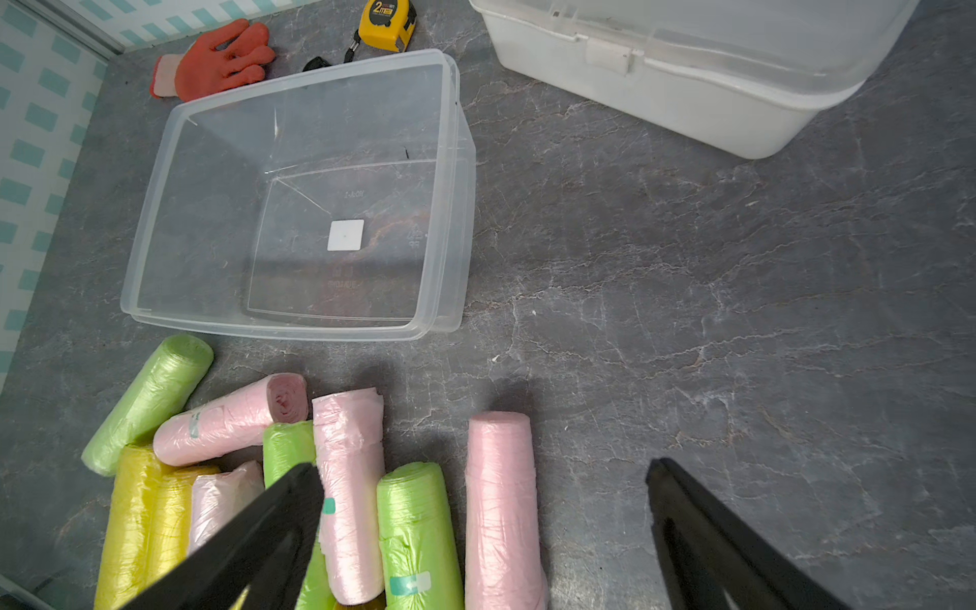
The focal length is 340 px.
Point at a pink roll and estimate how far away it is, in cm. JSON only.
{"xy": [221, 426], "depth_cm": 29.8}
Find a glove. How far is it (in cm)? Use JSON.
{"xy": [208, 70], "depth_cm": 46.2}
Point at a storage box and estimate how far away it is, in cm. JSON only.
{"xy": [306, 223], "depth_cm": 37.7}
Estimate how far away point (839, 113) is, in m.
0.248
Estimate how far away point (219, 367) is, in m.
0.377
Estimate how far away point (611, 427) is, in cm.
25.2
